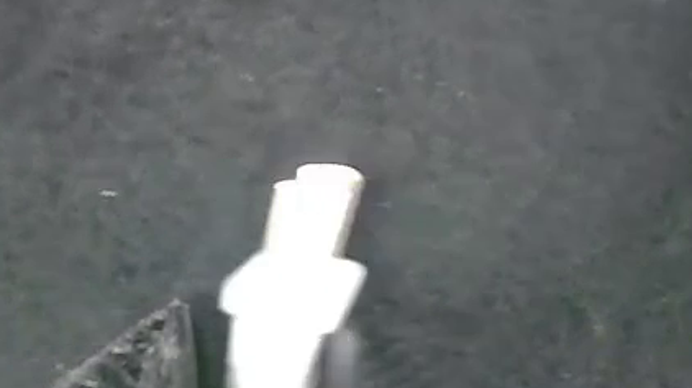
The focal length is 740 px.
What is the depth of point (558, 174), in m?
0.122
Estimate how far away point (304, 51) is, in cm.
11.6
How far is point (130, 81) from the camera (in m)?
0.115
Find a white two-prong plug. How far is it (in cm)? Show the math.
Position in the image: (292, 293)
Opposite edges: (221, 300), (321, 345)
Size in pixels = sqrt((321 - 221)^2 + (345 - 300)^2) = 110 px
Actual size ≈ 1.8 cm
Distance from the camera = focal length * actual size / size in pixels = 740 * 1.8 / 110 = 12.1 cm
